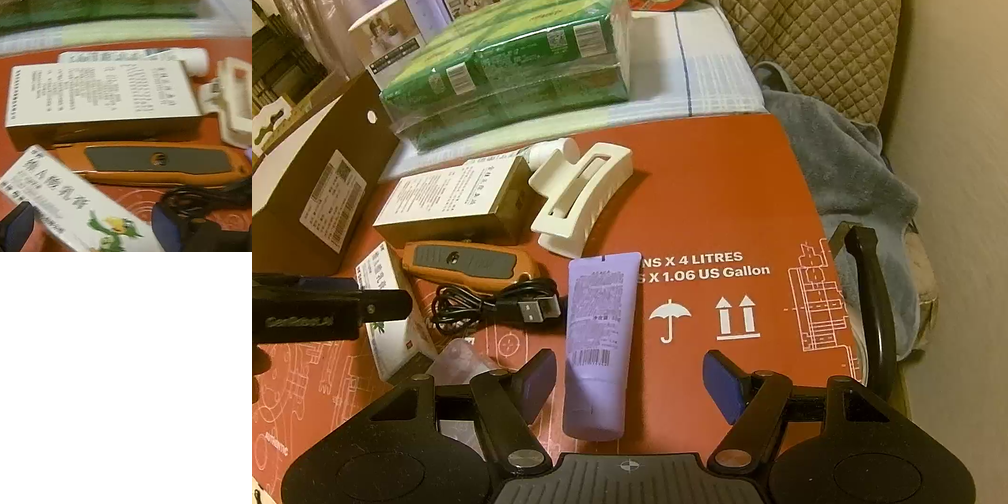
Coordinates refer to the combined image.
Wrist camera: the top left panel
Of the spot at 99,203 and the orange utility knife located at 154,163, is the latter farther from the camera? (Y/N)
Y
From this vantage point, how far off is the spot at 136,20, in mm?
It's 307 mm away.
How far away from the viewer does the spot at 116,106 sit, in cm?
19.8 cm or so.
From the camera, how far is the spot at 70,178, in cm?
Depth: 17.3 cm.
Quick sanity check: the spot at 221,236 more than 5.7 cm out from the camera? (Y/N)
Y
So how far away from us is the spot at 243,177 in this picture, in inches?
Its depth is about 7.7 in.
